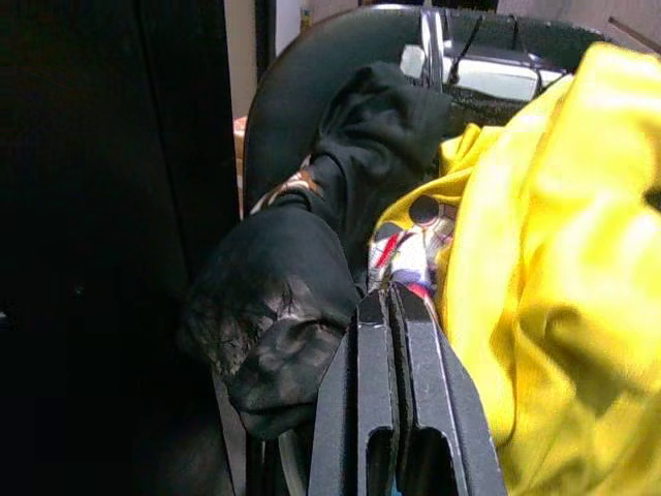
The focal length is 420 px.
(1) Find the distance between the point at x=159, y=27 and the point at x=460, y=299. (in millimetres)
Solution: Roughly 203mm.
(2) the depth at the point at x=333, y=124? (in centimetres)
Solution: About 33.1cm.
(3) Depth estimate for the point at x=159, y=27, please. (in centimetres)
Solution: About 21.9cm from the camera.
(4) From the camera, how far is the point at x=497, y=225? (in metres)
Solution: Somewhere near 0.156m.
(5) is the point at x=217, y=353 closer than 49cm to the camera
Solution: Yes
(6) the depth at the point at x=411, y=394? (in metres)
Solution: Roughly 0.074m from the viewpoint.
